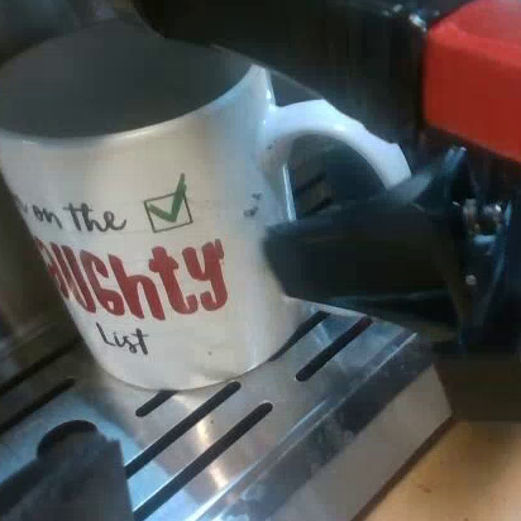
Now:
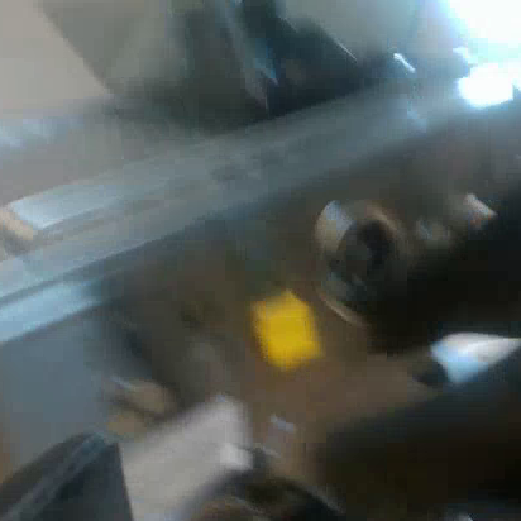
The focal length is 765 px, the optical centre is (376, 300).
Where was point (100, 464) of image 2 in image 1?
on the gripper
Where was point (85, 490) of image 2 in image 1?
on the gripper
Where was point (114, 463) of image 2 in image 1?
on the gripper
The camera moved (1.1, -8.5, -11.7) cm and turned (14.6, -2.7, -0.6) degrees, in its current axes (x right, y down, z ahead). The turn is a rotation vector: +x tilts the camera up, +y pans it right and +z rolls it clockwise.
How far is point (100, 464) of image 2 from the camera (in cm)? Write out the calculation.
Match in image 1: it moves with the camera, so can't triangulate
Estimated depth ≈ 11.0 cm
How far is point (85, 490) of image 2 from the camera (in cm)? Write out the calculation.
Match in image 1: it moves with the camera, so can't triangulate
Estimated depth ≈ 10.6 cm
